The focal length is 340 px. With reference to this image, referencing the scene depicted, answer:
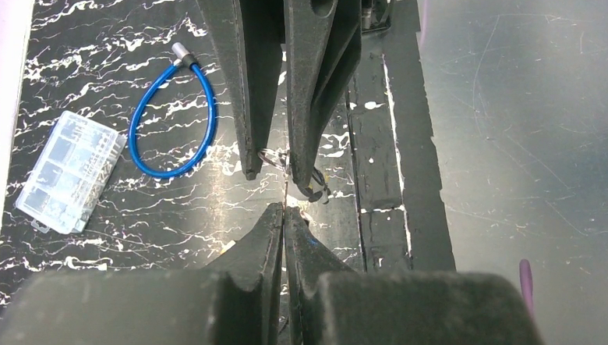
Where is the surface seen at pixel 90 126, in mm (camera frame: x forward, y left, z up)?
(605, 399, 85)

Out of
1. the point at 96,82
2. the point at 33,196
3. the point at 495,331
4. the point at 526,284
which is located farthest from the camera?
the point at 96,82

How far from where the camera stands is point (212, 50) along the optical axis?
2.059 feet

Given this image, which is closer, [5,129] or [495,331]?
[495,331]

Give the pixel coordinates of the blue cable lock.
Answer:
(172, 115)

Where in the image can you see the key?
(290, 190)

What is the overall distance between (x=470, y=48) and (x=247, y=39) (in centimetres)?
50.3

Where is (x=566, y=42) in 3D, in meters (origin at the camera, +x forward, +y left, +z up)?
(0.503, -0.381, 0.189)

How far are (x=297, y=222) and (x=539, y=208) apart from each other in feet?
1.522

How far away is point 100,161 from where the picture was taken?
0.588 meters

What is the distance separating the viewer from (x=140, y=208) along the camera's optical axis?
0.582 m

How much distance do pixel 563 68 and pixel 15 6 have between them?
1101 millimetres

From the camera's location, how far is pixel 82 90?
26.50 inches

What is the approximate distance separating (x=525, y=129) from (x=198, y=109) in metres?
0.521

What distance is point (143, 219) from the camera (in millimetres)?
576

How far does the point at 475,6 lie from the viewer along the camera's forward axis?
54.3 centimetres

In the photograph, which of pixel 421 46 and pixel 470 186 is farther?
pixel 421 46

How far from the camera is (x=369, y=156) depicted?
0.524m

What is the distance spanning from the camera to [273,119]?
56.8 centimetres
